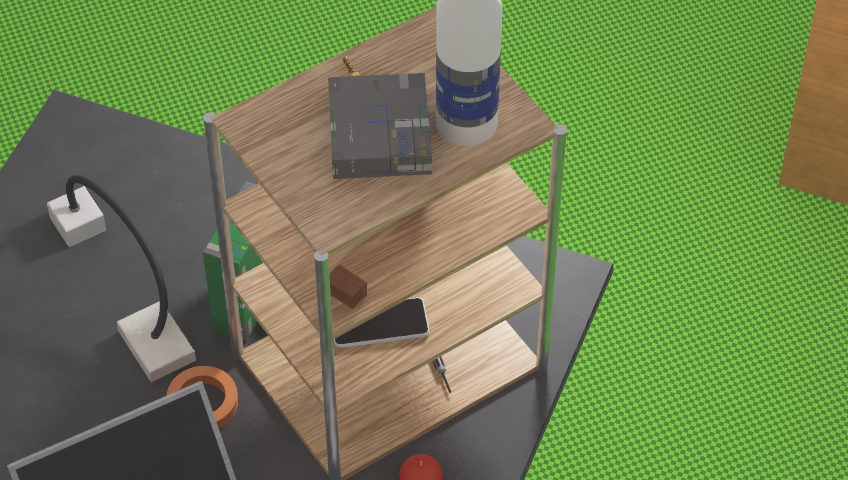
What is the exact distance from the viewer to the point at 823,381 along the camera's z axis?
14.945 ft

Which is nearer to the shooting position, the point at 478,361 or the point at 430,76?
the point at 430,76

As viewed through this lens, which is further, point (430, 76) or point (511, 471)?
point (511, 471)

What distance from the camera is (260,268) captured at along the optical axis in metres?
3.411

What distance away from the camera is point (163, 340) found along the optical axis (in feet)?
11.624

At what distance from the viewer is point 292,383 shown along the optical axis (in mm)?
3515

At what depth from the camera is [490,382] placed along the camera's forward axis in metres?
3.516

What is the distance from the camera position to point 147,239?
370.8 centimetres

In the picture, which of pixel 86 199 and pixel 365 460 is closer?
pixel 365 460

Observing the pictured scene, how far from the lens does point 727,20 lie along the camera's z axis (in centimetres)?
518.1

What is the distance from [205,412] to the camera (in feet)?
10.944

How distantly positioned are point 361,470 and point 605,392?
1.208 m

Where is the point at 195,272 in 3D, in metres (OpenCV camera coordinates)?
(-0.385, 0.055, 3.665)

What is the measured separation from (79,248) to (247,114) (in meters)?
0.719

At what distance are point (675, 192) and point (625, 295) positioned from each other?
312mm

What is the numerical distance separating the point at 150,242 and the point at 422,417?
1.927 ft

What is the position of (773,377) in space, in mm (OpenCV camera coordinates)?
(733, 288, 4561)
